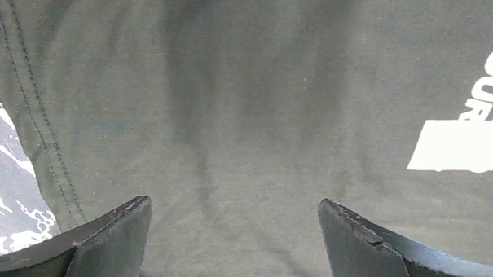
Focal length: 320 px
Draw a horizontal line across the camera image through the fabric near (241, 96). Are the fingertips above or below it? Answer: below
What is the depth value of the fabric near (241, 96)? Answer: 0.162 metres
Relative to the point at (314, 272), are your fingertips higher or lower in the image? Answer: higher
